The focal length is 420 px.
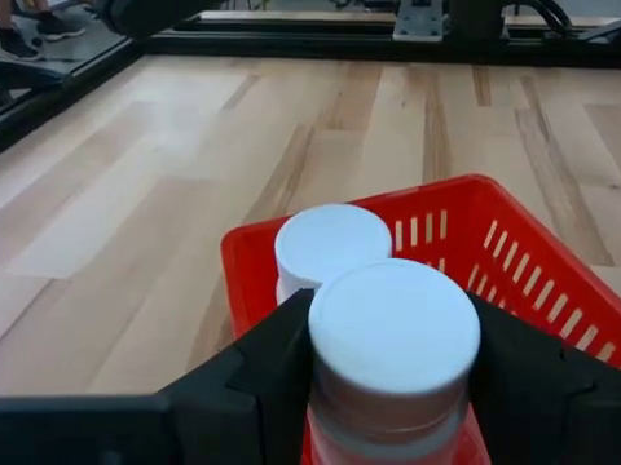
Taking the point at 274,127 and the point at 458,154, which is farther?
the point at 274,127

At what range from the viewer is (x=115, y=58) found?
17.78 inches

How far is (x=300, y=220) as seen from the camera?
0.445 feet

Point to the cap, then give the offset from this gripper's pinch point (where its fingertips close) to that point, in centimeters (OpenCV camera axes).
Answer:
[318, 395], offset (-1.8, 1.4, -2.1)

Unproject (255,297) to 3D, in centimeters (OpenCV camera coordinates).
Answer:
(-1.9, 2.3, 14.9)

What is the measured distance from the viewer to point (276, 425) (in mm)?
69

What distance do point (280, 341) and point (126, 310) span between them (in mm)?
158

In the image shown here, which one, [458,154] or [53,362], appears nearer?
[53,362]

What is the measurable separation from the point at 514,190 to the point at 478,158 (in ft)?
0.136

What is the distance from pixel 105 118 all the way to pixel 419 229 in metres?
0.311

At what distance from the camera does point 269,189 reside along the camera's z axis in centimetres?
27.5

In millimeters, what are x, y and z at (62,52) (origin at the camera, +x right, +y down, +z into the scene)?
(-1683, -1232, 3012)

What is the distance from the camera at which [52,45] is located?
3.137 meters

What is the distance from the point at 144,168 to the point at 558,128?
0.309 meters

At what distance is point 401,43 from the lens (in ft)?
1.369

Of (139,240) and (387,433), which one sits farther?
(139,240)

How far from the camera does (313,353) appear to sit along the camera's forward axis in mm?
82

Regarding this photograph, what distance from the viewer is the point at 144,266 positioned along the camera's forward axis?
231mm
